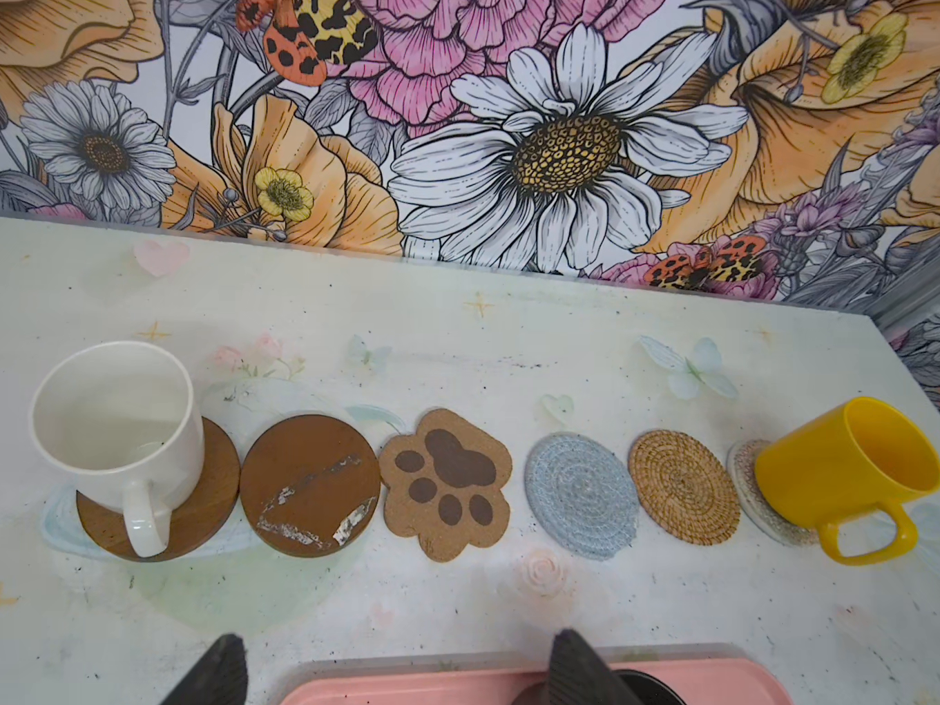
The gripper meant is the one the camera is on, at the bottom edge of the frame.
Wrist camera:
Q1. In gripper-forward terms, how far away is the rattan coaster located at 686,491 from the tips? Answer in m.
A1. around 0.287 m

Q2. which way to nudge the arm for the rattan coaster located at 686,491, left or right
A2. right

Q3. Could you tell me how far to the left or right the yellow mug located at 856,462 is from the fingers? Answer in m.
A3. right: 0.360 m

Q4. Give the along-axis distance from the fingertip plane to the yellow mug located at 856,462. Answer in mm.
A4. around 238 mm

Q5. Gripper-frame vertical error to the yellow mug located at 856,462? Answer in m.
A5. down: 0.118 m

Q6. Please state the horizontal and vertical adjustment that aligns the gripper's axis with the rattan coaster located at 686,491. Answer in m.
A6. right: 0.272 m, down: 0.180 m

